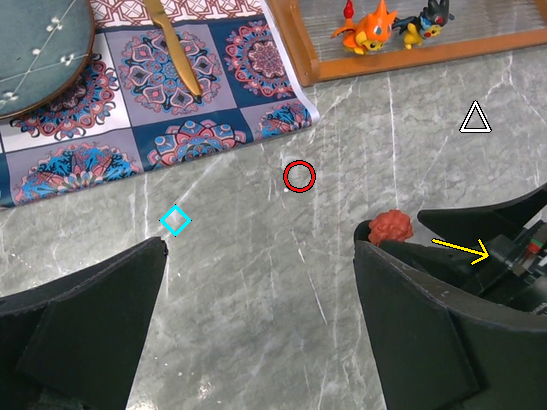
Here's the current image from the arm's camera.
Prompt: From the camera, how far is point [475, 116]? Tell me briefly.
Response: About 0.469 m from the camera.

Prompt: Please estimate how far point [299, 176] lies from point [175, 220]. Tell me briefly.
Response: Approximately 0.144 m.

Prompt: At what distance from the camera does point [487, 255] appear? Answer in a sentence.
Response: I'd estimate 0.222 m.

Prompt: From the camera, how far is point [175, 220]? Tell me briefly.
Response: About 0.335 m.

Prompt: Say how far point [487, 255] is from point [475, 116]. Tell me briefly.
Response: roughly 0.329 m

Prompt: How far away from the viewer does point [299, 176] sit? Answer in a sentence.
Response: The camera is 0.379 m from point [299, 176].

